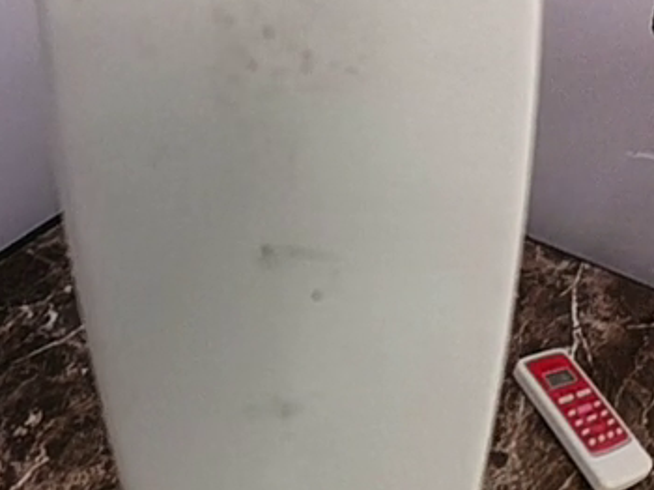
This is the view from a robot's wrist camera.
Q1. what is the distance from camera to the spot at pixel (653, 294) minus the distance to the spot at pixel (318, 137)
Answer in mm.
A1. 560

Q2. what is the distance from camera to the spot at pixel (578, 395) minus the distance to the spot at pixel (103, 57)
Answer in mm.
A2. 418

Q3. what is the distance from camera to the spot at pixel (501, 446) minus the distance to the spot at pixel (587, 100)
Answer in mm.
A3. -202

